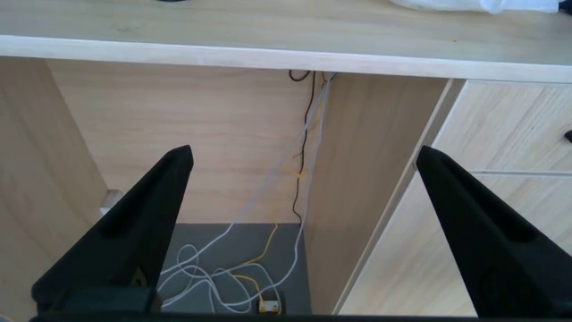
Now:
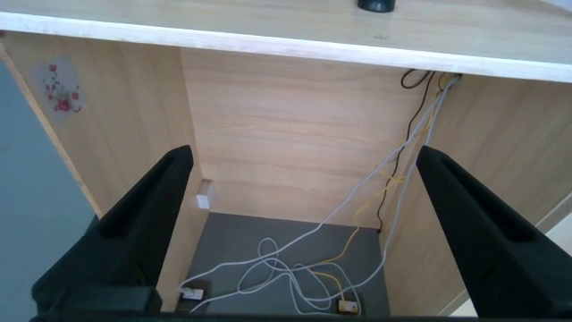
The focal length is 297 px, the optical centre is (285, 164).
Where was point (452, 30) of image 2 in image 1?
[207, 18]
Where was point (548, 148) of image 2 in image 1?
[384, 135]
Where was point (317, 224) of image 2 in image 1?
[241, 225]
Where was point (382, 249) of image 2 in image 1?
[304, 244]
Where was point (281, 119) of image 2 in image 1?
[173, 121]
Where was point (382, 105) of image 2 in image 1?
[274, 99]
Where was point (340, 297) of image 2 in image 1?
[259, 298]
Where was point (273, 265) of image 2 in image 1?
[193, 272]
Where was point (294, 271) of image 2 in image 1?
[213, 276]
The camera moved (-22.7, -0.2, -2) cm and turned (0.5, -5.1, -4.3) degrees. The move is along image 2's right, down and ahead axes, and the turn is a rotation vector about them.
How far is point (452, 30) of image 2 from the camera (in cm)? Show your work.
Match in image 1: (207, 18)
Lens distortion: small
With the camera's turn undone = (207, 18) rotated by (-0.5, 5.1, 4.3) degrees = (246, 19)
Parallax in x = 246 - 452 = -206 px
Pixels from centre = 246 - 285 = -39 px
Depth = (focal length * move right - pixels from centre * move ahead) / parallax = (297 * (-22.7) - (-39) * (-2)) / (-206) = (-6741.9 - 78) / (-206) = -6819.9 / (-206) = 33.1 cm
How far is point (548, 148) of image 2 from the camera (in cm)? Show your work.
Match in image 1: (384, 135)
Lens distortion: small
With the camera's turn undone = (384, 135) rotated by (-0.5, 5.1, 4.3) degrees = (416, 145)
Parallax in x = 416 - 548 = -132 px
Pixels from centre = 416 - 285 = 131 px
Depth = (focal length * move right - pixels from centre * move ahead) / parallax = (297 * (-22.7) - 131 * (-2)) / (-132) = (-6741.9 - (-262)) / (-132) = -6479.9 / (-132) = 49.1 cm
